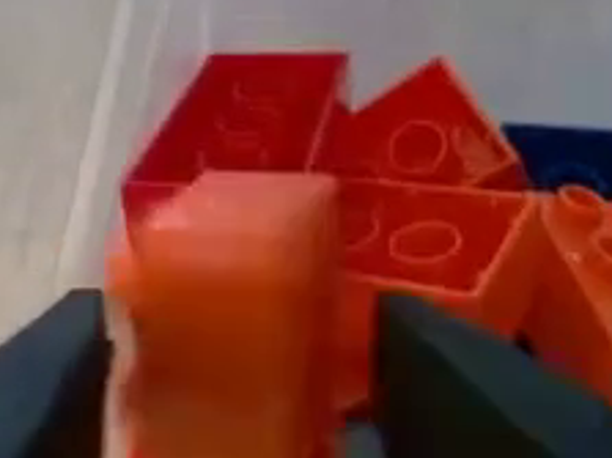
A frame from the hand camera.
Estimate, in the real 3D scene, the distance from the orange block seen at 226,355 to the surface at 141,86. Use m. 0.193m.
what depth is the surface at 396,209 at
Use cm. 17.8cm.
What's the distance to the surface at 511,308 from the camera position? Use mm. 168mm.
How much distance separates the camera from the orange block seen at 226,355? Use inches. 3.9in.
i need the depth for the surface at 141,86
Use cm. 27.8cm.
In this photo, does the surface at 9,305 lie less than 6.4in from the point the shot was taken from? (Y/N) N.
